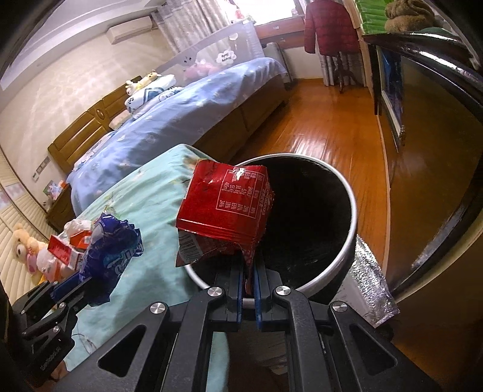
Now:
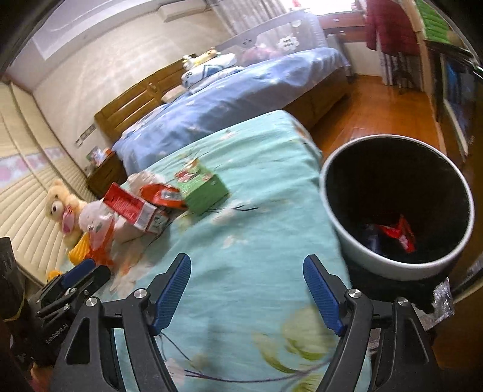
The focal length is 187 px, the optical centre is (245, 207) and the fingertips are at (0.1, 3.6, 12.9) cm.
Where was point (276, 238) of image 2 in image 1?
[140, 273]
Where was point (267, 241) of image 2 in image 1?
[136, 276]
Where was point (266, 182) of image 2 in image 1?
[145, 225]
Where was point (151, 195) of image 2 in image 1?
[77, 241]
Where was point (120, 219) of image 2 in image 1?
[61, 262]
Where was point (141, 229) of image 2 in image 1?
[72, 269]
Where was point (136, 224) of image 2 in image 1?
[69, 266]
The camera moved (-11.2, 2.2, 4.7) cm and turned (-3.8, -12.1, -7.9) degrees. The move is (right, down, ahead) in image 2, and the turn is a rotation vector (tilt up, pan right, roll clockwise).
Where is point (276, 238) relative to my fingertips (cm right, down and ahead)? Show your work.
Same point in image 1: (140, 273)
Lens distortion: too large to triangulate
Depth ≈ 15.5 cm
Right of the camera = (x − centre x) × depth ÷ focal length = (276 − 245) × 15.5 ÷ 187 = 2.6 cm
Down from the camera = (y − centre y) × depth ÷ focal length = (238 − 207) × 15.5 ÷ 187 = 2.6 cm
From the fingertips = (right, down, depth) − fingertips = (2.6, 2.6, 15.5) − (0.1, 3.6, 12.9) = (2.5, -1.0, 2.6) cm
Would closing now pinch that exact spot? no
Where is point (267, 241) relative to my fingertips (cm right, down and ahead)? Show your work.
Same point in image 1: (136, 276)
Lens distortion: too large to triangulate
Depth ≈ 15.7 cm
Right of the camera = (x − centre x) × depth ÷ focal length = (267 − 245) × 15.7 ÷ 187 = 1.8 cm
Down from the camera = (y − centre y) × depth ÷ focal length = (241 − 207) × 15.7 ÷ 187 = 2.9 cm
From the fingertips = (right, down, depth) − fingertips = (1.8, 2.9, 15.7) − (0.1, 3.6, 12.9) = (1.7, -0.7, 2.8) cm
Would closing now pinch that exact spot? no
